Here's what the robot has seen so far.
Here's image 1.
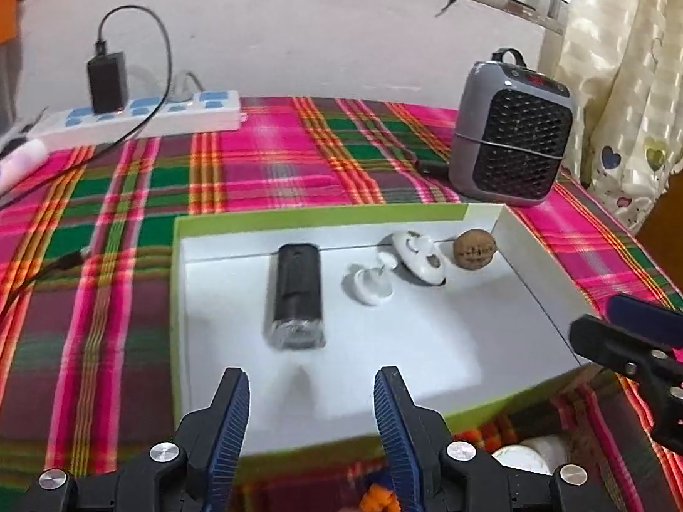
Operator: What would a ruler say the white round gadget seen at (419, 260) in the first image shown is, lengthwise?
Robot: 0.040 metres
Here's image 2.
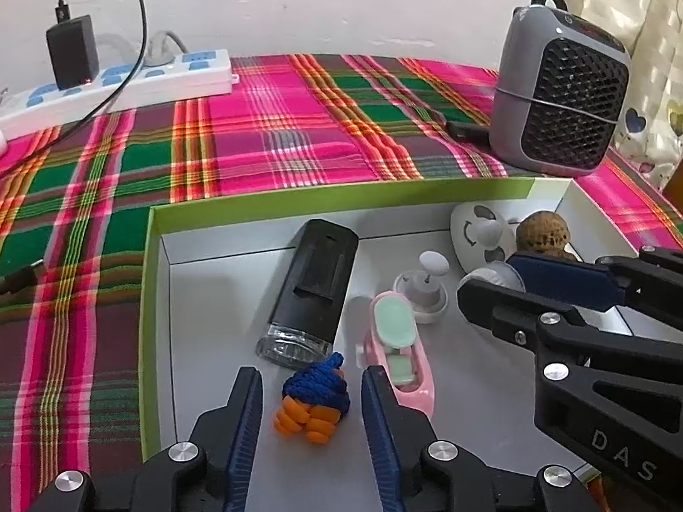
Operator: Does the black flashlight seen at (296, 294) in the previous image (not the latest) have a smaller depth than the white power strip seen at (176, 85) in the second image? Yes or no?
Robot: yes
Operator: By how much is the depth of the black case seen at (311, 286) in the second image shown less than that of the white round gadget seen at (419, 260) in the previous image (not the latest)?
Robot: 0.088 metres
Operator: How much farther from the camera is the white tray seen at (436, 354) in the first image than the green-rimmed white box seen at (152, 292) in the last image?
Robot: 0.074 metres
